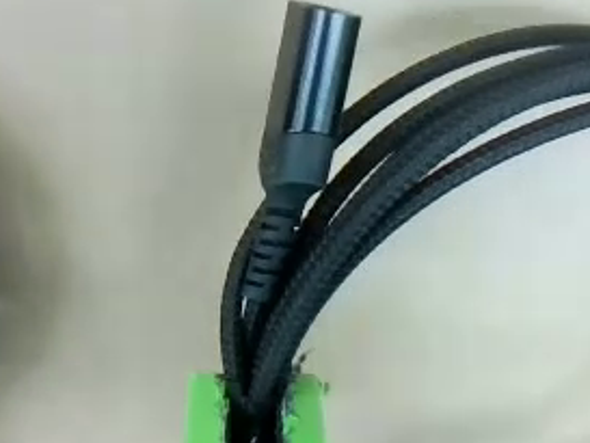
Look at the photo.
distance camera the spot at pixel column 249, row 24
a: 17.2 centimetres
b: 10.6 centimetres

a

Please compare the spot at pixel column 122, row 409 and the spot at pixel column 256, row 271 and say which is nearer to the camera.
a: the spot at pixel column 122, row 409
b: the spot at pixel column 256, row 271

b

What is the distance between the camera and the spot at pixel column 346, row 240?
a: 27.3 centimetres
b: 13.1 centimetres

b

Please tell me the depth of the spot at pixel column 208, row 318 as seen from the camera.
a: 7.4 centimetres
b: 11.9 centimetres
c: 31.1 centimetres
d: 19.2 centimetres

d

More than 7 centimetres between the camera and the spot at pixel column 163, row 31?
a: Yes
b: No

a

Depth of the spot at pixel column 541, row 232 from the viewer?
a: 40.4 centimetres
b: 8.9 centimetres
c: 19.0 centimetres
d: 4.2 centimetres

c

